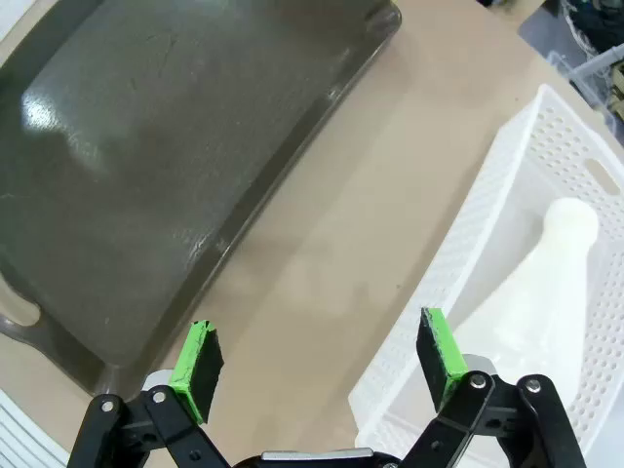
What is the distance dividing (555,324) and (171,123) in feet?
1.113

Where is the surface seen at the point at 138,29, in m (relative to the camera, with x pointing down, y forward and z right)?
(-0.187, 0.243, -0.152)

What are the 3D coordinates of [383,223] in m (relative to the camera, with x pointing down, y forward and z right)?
(-0.015, 0.262, 0.053)

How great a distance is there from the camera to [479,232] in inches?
7.99

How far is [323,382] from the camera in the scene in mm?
249

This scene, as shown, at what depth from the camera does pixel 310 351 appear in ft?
0.815

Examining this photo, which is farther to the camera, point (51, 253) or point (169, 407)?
point (51, 253)

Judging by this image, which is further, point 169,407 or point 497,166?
point 497,166

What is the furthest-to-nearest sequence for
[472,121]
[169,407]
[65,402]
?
[472,121]
[65,402]
[169,407]

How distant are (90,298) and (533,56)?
0.496 m

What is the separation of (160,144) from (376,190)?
0.167 metres

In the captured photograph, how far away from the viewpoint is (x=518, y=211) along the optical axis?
28.0cm

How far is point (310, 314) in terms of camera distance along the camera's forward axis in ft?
0.819

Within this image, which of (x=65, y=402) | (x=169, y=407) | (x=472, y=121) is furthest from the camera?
(x=472, y=121)

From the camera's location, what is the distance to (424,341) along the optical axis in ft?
0.408

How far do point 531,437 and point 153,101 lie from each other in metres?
0.297

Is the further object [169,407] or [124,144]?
[124,144]

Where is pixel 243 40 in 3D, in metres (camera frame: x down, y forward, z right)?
(-0.167, 0.255, -0.058)

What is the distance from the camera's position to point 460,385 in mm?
87

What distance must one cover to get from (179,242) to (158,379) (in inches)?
6.11

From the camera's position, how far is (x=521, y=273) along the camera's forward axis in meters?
0.260

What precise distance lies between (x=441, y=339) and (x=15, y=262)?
306 millimetres

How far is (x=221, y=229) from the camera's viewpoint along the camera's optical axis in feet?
0.801
